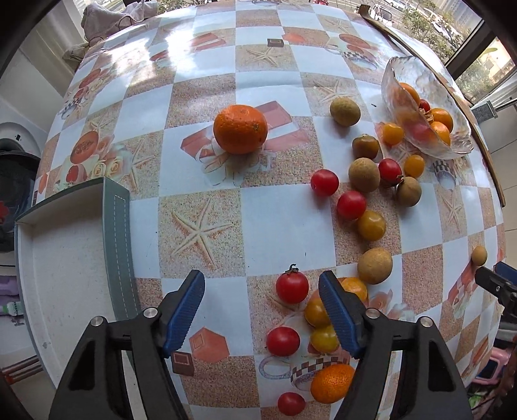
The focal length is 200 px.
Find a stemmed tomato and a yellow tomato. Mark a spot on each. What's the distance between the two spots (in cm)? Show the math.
Stemmed tomato: at (292, 287), depth ≈ 12.0 cm
Yellow tomato: at (315, 312), depth ≈ 11.8 cm
Gap across the image ≈ 2.5 cm
Depth gap = 12.0 - 11.8 = 0.2 cm
Straight-line distance = sqrt(gap across the image^2 + depth gap^2) = sqrt(2.5^2 + 0.2^2) = 2.5 cm
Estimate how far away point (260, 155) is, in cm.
14.9
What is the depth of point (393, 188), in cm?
14.8
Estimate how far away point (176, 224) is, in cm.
14.1
